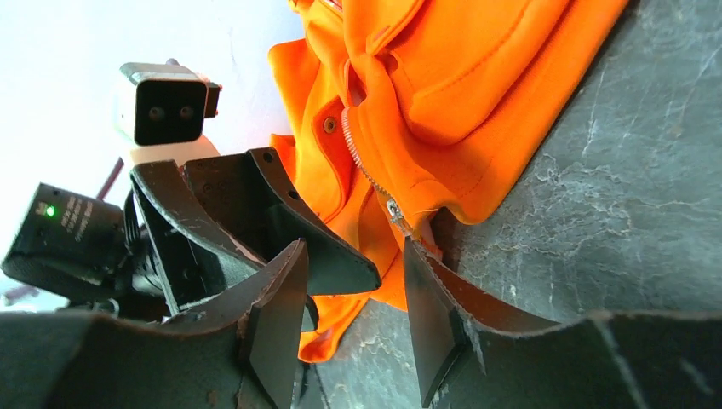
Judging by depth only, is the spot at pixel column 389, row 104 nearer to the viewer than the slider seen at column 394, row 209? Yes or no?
no
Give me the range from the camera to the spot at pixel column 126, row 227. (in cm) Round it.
25
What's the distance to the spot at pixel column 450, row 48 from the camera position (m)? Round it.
0.20
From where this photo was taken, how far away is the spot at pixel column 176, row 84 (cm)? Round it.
21
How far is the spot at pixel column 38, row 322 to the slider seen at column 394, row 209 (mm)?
149
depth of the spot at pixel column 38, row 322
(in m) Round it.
0.03
